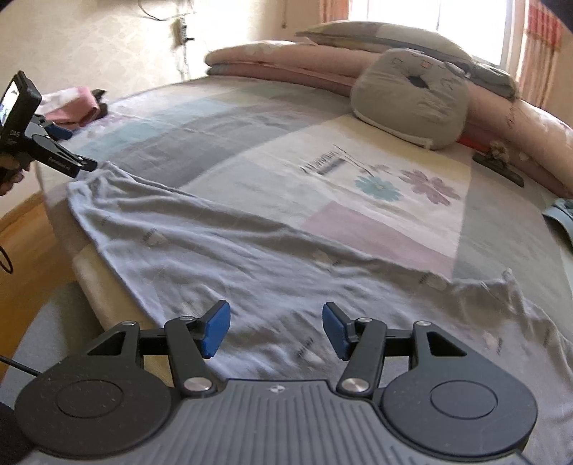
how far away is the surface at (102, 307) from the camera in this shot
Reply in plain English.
8.2 inches or so.

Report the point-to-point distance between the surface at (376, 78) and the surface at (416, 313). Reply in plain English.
Best guess: 24.9 inches.

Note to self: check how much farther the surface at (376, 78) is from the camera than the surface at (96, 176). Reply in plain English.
Around 8.5 inches, I think.

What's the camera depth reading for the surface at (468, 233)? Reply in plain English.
About 11.7 inches.

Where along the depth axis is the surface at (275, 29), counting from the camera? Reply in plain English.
The depth is 74.2 inches.

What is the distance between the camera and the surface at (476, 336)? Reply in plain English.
About 7.2 inches.

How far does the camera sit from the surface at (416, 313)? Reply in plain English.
Close to 8.0 inches.

